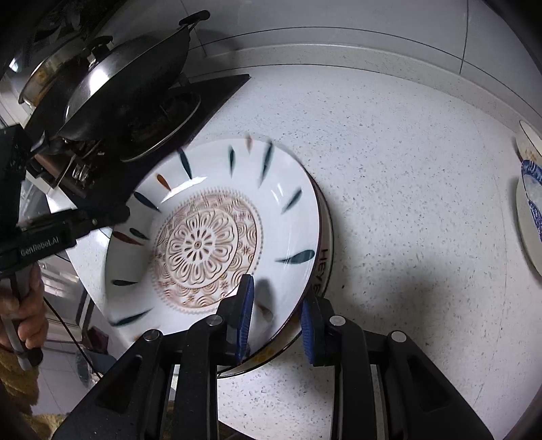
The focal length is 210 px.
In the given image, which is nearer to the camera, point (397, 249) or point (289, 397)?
point (289, 397)

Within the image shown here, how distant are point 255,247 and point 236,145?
0.08 metres

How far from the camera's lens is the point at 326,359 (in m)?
0.06

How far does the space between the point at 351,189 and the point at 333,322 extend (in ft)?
0.45

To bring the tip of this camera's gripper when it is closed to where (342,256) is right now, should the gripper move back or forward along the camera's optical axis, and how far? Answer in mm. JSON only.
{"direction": "forward", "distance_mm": 28}

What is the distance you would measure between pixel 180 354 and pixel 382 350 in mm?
77

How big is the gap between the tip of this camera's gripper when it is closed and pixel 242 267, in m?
0.02

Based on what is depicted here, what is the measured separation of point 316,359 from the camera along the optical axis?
6.4 centimetres

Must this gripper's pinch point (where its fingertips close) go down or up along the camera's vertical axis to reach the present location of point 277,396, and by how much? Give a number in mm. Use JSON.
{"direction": "down", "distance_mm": 91}

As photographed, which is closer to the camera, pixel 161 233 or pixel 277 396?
pixel 277 396

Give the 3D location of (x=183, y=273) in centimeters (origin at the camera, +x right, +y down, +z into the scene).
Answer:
(-6.7, 3.5, 14.6)

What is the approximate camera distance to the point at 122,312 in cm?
12.1

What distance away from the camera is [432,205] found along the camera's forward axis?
0.15 m

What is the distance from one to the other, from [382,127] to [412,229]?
0.14m

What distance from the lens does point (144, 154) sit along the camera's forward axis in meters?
0.27

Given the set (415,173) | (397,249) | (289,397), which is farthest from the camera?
(415,173)

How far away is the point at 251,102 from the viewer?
11.22 inches

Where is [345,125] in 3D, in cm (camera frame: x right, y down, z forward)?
(8.8, -12.3, 21.9)

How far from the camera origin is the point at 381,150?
193 millimetres

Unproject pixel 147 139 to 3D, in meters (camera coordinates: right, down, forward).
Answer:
(-0.215, -0.152, 0.290)

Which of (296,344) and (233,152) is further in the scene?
(233,152)

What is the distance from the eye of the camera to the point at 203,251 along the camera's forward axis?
148mm

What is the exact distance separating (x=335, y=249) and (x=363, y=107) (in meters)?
0.21

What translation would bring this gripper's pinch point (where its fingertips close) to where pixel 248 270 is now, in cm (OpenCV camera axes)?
(-1.7, -0.9, 0.3)

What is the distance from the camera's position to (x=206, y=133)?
0.27 metres

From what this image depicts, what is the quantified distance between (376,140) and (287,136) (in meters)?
0.10

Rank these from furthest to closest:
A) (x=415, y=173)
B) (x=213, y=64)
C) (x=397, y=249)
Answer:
1. (x=213, y=64)
2. (x=415, y=173)
3. (x=397, y=249)
